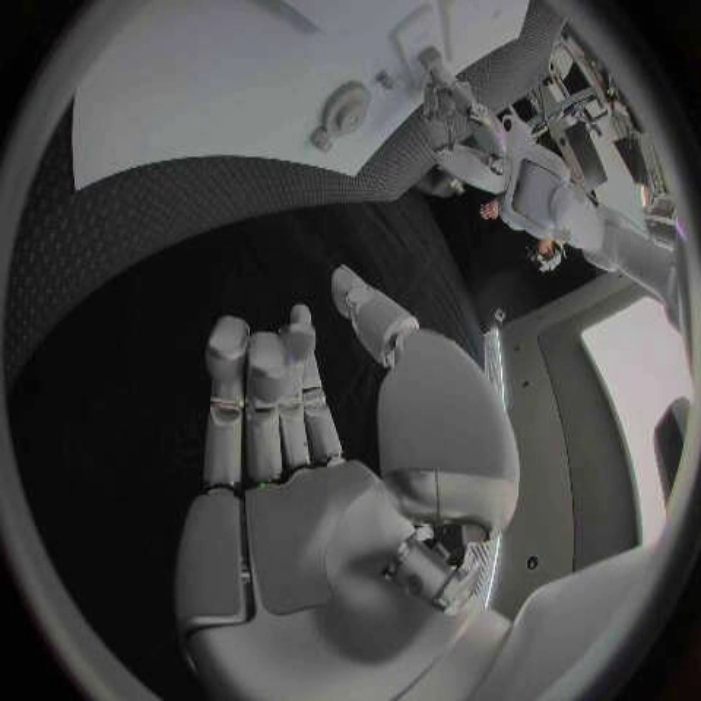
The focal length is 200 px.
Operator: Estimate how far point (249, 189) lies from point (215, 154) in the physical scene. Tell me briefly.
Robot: Point (215, 154) and point (249, 189) sit about 74 mm from each other.
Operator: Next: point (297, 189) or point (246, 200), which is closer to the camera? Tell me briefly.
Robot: Of point (297, 189) and point (246, 200), the camera is closer to point (246, 200).
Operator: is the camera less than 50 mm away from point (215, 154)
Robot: no
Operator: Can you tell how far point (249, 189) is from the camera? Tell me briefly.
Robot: From where the picture was taken, point (249, 189) is about 191 mm away.
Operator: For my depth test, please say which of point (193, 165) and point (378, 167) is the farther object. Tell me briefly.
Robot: Between point (193, 165) and point (378, 167), the object deeper in the scene is point (378, 167).
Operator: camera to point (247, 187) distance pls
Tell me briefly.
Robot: In this image, the depth of point (247, 187) is roughly 187 mm.
